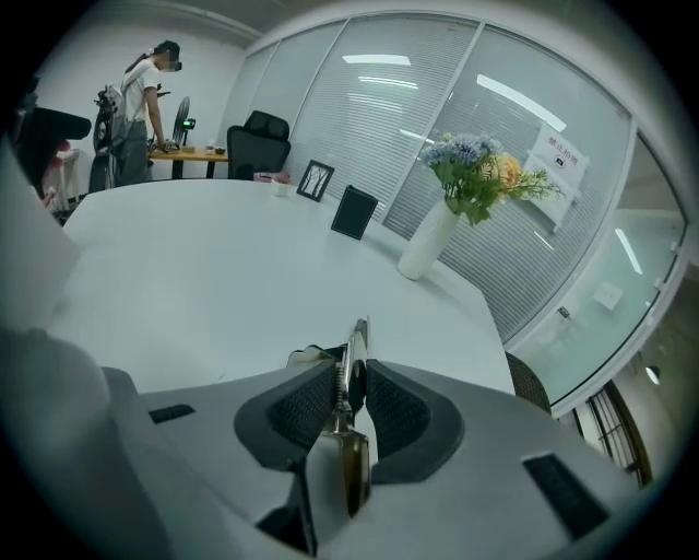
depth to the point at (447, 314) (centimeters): 31.2
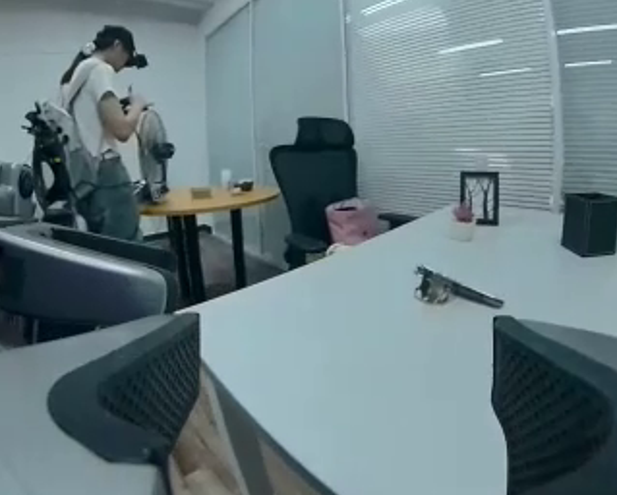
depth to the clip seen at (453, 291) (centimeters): 41.9
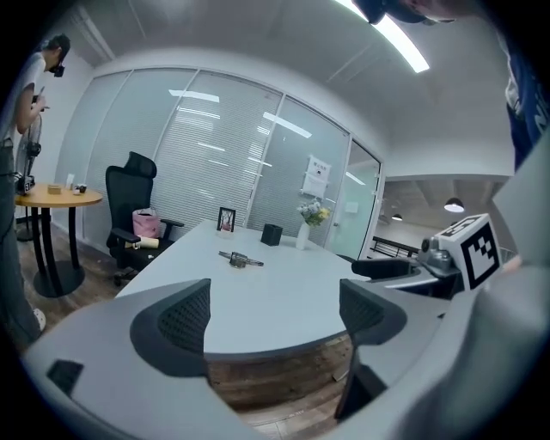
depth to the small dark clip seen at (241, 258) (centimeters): 42.2
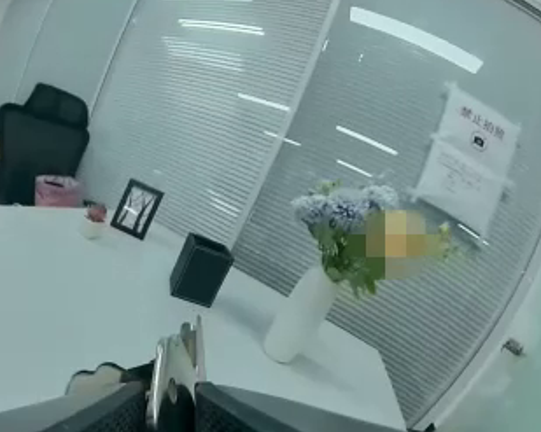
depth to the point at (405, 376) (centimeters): 96.3
